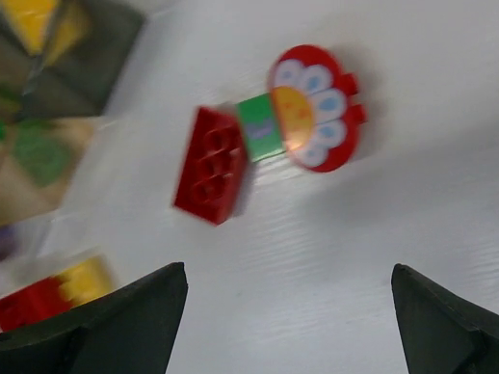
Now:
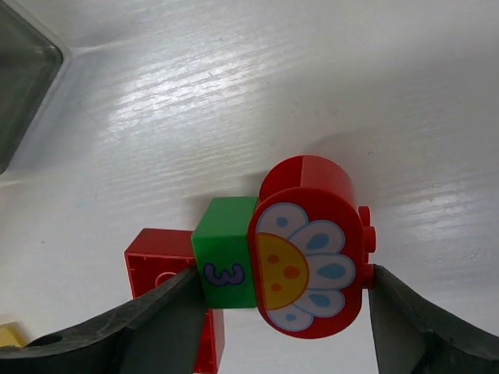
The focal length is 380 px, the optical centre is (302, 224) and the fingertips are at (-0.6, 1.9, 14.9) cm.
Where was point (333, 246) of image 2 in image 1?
[324, 84]
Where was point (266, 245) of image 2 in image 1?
[281, 96]
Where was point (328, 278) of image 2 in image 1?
[327, 110]
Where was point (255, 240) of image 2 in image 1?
[274, 94]
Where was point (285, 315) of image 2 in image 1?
[306, 152]
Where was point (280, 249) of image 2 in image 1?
[291, 96]
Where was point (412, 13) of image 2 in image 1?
out of view
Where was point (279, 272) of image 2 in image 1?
[294, 115]
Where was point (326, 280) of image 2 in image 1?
[326, 113]
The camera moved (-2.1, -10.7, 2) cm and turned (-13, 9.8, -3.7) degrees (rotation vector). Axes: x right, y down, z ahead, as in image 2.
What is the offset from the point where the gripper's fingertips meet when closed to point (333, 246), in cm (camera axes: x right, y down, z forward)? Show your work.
Match in image 1: (324, 84)
Lens distortion: small
With the camera's turn undone = (324, 84) rotated by (13, -9.8, 3.7) degrees = (270, -26)
Parallax in y = -26 - 246 = -272 px
Pixels from centre = -26 - 224 = -250 px
Depth = (focal length * move down - pixels from centre * move ahead) / parallax = (380 * (-10.7) - (-250) * 2) / (-272) = (-4066 - (-500)) / (-272) = -3566 / (-272) = 13.1 cm
Right of the camera = (x - centre x) * depth / focal length = (333 - 302) * 13.1 / 380 = 1.1 cm
Down from the camera = (y - centre y) * depth / focal length = (246 - 224) * 13.1 / 380 = 0.8 cm
From the fingertips = (right, down, depth) - fingertips = (1.1, 0.8, 13.1) - (-0.6, 1.9, 14.9) = (1.7, -1.1, -1.8) cm
Between the fingers? no
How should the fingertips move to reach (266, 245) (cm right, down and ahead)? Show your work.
Match in image 1: (281, 96)
Lens distortion: small
With the camera's turn undone = (281, 96) rotated by (13, -9.8, 3.7) degrees = (221, -18)
Parallax in y = -18 - 245 = -263 px
Pixels from centre = -18 - 224 = -242 px
Depth = (focal length * move down - pixels from centre * move ahead) / parallax = (380 * (-10.7) - (-242) * 2) / (-263) = (-4066 - (-484)) / (-263) = -3582 / (-263) = 13.6 cm
Right of the camera = (x - centre x) * depth / focal length = (266 - 302) * 13.6 / 380 = -1.3 cm
Down from the camera = (y - centre y) * depth / focal length = (245 - 224) * 13.6 / 380 = 0.8 cm
From the fingertips = (right, down, depth) - fingertips = (-1.3, 0.8, 13.6) - (-0.6, 1.9, 14.9) = (-0.7, -1.1, -1.3) cm
Between the fingers? maybe
